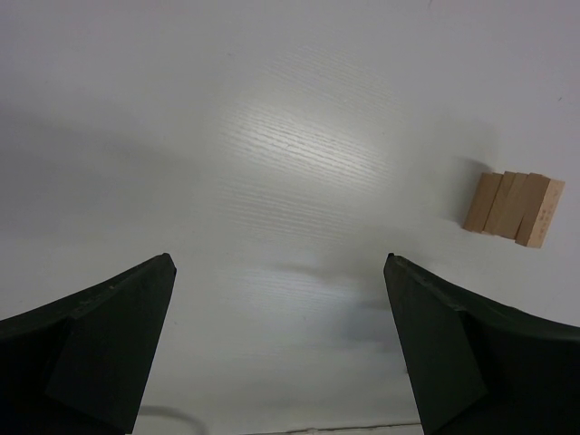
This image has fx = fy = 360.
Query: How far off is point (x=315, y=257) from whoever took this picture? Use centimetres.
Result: 38.5 centimetres
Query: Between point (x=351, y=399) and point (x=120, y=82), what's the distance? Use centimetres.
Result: 44.7 centimetres
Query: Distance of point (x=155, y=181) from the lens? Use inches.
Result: 12.0 inches
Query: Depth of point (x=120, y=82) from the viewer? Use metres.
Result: 0.277 metres
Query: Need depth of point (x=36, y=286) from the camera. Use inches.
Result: 11.7 inches
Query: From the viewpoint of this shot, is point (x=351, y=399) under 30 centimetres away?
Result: no
